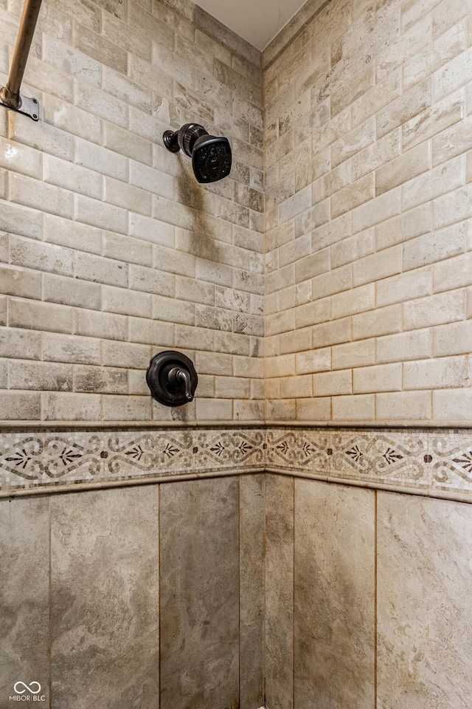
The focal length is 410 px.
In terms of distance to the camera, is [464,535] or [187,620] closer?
[464,535]

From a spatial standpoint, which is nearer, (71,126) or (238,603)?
(71,126)

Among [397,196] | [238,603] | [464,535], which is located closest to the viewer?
[464,535]

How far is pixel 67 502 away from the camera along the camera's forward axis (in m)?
1.17

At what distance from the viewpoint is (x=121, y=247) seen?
4.33 ft

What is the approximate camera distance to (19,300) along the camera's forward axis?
1122 mm

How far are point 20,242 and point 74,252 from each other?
0.48ft

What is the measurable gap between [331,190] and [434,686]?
1485 mm

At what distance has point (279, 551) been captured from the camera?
154cm

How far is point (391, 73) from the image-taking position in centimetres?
126

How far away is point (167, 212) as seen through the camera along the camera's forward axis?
4.71ft

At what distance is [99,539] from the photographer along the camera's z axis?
123 centimetres

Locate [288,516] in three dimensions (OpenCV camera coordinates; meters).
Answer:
(0.19, 0.59, 1.51)

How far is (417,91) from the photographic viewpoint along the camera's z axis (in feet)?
3.91

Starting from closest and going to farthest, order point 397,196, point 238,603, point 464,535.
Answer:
point 464,535, point 397,196, point 238,603

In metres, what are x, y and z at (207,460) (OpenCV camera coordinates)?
(-0.10, 0.38, 1.47)

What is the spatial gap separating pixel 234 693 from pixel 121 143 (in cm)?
194

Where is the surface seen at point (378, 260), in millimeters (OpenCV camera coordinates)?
(437, -288, 1269)

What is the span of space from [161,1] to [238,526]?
190 centimetres

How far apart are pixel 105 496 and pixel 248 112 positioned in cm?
156

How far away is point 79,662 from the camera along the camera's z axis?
1173 mm

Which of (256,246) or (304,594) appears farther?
(256,246)

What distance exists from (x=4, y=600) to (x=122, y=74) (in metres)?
1.59
